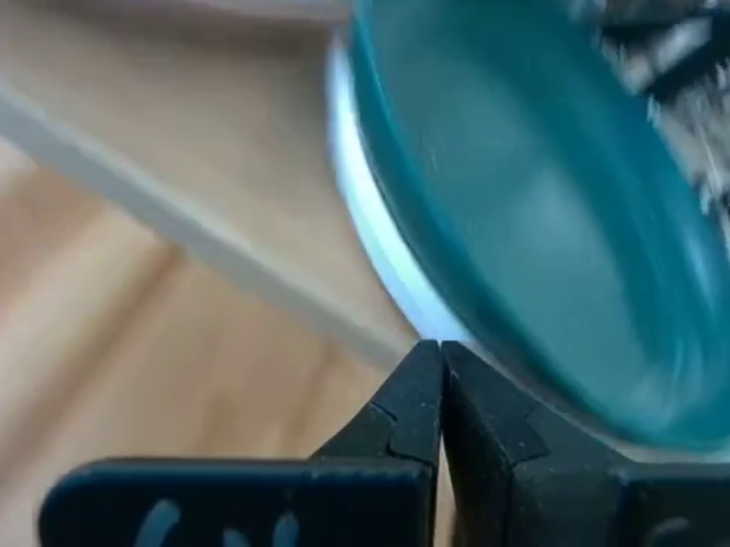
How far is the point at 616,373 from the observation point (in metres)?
0.178

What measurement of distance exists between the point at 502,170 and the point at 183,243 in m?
0.133

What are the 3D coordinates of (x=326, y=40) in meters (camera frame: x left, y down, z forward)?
(0.013, -0.082, 0.175)

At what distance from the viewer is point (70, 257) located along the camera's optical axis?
0.244 meters

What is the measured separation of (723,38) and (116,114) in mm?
626

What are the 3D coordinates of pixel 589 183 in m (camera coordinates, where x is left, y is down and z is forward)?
(-0.108, -0.043, 0.229)

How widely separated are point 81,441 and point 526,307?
0.189 m

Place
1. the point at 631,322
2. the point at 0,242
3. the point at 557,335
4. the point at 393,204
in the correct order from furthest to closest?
the point at 0,242 > the point at 631,322 > the point at 557,335 > the point at 393,204

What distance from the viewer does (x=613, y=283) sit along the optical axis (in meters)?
0.208

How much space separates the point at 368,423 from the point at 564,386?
0.081 m

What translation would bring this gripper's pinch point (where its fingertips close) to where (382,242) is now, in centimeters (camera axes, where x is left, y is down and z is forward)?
(1.3, -2.8, 2.5)

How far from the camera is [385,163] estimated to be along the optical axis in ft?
0.438

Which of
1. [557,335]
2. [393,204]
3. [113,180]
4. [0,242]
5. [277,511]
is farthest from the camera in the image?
[0,242]

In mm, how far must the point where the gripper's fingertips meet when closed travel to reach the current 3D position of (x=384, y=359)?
27

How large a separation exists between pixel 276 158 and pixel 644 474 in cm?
12.1

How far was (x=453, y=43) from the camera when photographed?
202 mm

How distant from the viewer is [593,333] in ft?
0.603

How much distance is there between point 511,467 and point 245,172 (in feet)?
0.326

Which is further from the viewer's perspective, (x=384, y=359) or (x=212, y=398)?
(x=212, y=398)

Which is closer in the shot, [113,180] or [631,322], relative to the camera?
[113,180]

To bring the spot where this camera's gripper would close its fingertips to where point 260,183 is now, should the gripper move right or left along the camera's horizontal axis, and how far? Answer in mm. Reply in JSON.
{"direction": "left", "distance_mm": 45}

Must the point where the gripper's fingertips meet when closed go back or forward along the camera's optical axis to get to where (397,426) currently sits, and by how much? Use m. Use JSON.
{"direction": "back", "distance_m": 0.043}

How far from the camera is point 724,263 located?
0.698ft

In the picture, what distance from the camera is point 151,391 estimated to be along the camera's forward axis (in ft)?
0.774

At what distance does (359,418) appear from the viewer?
0.069 meters

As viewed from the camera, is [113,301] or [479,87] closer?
[479,87]

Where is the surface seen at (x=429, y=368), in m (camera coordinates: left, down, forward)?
(-0.012, 0.017, 0.087)
